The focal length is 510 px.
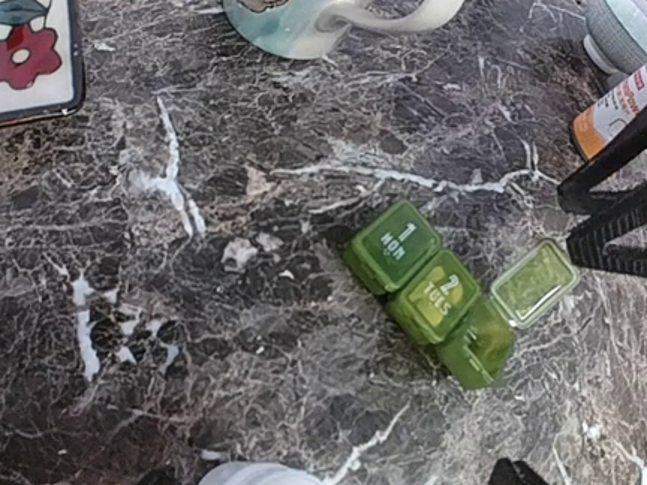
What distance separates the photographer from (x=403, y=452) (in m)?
0.207

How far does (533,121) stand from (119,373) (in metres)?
0.316

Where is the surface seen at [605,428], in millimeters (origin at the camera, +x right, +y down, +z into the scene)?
(168, 113, 263)

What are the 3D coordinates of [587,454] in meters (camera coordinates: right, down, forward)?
(0.150, 0.122, 0.250)

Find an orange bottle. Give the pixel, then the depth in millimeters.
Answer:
[617, 108], 320 millimeters

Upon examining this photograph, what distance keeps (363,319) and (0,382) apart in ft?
0.493

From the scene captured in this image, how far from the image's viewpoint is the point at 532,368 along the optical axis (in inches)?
10.06

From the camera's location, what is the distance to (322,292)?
222mm

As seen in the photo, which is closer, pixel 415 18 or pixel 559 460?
pixel 415 18

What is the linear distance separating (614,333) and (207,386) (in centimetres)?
26.0

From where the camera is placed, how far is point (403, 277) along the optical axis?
8.37 inches

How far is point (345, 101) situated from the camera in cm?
27.2

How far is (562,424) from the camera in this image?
0.250 m

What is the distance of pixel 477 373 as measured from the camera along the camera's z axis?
0.207 meters

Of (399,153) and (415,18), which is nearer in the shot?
(415,18)

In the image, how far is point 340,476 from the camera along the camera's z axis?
0.192 meters

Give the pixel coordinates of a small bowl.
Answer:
(617, 18)

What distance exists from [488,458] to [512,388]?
40 millimetres

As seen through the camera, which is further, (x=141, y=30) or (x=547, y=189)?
(x=547, y=189)
